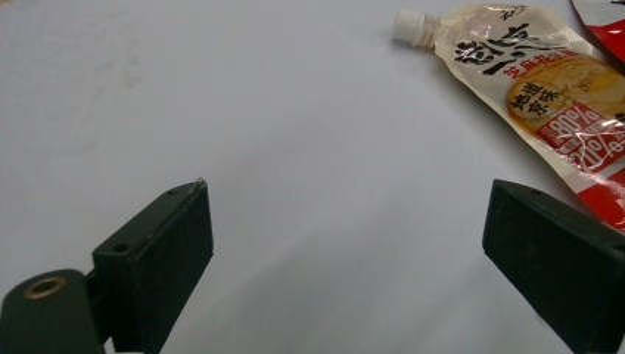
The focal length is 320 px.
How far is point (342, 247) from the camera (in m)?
0.139
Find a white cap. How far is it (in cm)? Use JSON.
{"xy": [414, 25], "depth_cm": 19.8}
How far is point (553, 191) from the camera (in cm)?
14.6
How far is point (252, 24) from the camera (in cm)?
23.7
